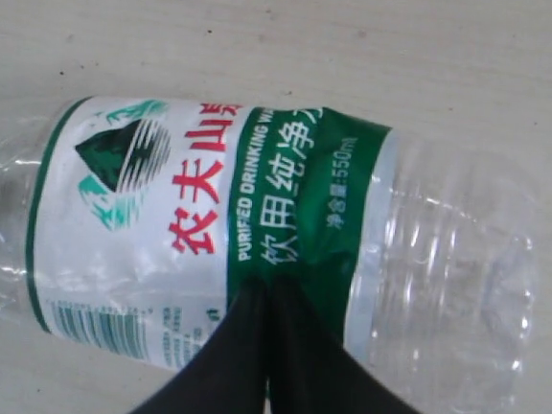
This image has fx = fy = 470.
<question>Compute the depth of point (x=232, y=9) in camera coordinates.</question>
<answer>154 mm</answer>
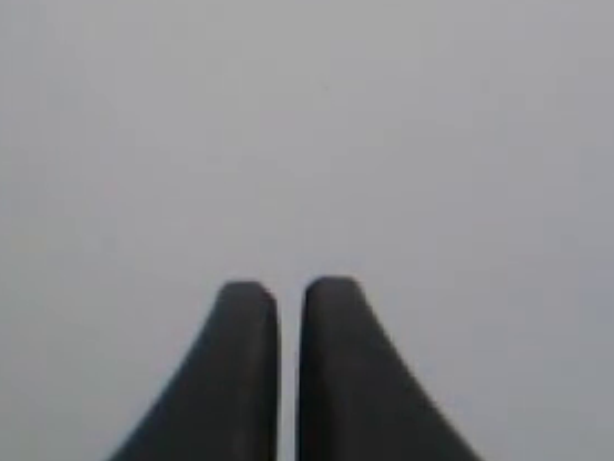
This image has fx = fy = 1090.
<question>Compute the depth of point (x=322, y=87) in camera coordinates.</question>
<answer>357 mm</answer>
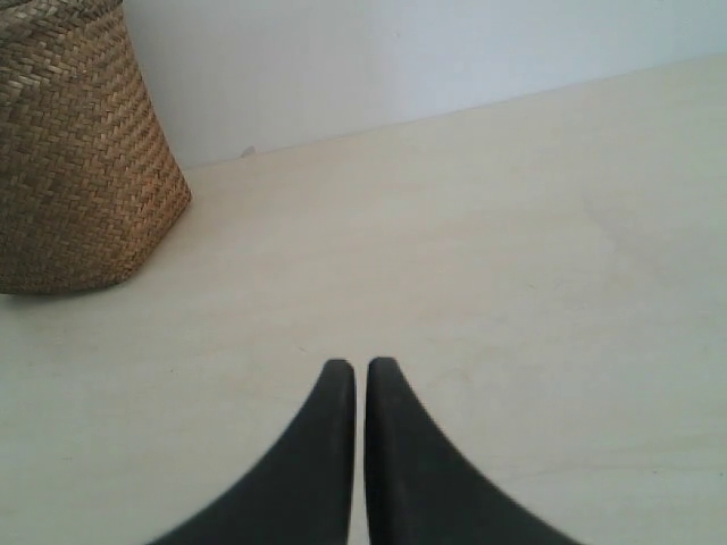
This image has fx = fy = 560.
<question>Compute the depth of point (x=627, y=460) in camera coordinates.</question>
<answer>275 mm</answer>
